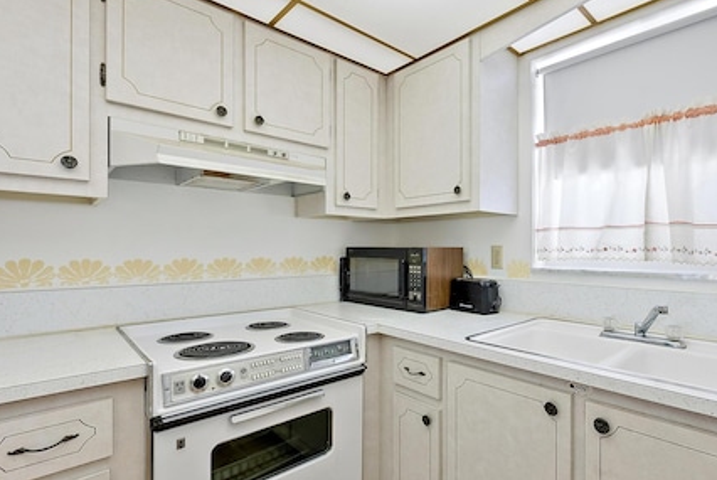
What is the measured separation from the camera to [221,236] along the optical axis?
2.04 m

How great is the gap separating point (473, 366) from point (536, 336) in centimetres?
45

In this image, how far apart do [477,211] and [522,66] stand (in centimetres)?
77

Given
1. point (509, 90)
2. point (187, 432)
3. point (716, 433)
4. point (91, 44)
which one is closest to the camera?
point (716, 433)

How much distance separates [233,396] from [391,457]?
76cm

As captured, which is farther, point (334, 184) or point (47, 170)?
point (334, 184)

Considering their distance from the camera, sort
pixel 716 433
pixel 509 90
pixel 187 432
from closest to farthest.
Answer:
pixel 716 433 → pixel 187 432 → pixel 509 90

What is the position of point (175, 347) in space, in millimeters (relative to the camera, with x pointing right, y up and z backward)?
(-624, -392, -1533)

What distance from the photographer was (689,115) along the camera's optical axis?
129 cm

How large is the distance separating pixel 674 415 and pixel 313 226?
185 centimetres

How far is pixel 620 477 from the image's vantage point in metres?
0.88

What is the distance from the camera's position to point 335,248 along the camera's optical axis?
2.40 m

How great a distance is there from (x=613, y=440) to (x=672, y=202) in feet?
3.08

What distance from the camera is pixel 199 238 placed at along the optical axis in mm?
1982

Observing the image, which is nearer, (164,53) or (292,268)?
(164,53)

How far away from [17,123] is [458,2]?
4.98 ft

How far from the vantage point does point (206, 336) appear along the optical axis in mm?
1699

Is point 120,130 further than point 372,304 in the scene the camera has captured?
No

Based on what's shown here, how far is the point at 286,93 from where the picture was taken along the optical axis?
6.20ft

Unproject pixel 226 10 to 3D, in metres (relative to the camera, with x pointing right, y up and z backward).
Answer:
(-0.49, 0.90, -1.76)

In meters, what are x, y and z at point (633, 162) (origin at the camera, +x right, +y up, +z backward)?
(1.11, 0.31, -1.45)

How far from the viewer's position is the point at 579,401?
991 mm

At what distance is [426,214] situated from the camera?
1979 mm
